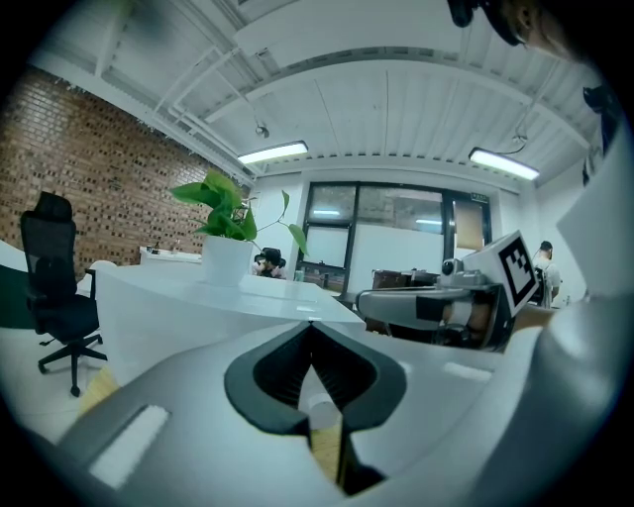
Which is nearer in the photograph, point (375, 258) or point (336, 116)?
point (336, 116)

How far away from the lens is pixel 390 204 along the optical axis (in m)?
2.458

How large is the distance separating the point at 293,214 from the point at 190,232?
5.951 feet

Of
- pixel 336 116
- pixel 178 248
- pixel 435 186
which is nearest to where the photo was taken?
pixel 336 116

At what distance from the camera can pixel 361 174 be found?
2440 mm

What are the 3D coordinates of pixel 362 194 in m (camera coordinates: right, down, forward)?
(0.864, -1.085, 2.637)

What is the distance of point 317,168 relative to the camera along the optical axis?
2.507 m

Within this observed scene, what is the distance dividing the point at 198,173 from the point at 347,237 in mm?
2839

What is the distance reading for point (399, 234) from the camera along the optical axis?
2372 millimetres

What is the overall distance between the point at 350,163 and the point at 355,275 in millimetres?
1945

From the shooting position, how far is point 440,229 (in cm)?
213.7

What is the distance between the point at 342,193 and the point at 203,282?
9.459 ft

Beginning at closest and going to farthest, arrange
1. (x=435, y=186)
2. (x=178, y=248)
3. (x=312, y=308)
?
1. (x=312, y=308)
2. (x=178, y=248)
3. (x=435, y=186)

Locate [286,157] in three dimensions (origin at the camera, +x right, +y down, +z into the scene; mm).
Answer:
(-569, -1844, 2607)

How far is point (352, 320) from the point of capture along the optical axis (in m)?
0.204

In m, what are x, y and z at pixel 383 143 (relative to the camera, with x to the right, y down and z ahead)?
(1.026, -1.657, 1.854)

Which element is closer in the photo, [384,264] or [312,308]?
[312,308]

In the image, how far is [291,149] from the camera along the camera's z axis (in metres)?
1.754

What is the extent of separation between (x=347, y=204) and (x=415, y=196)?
127.4cm

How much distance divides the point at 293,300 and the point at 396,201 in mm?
2816

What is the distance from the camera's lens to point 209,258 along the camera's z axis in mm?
225

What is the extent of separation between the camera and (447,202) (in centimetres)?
208.8

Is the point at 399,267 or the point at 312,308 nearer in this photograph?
the point at 312,308
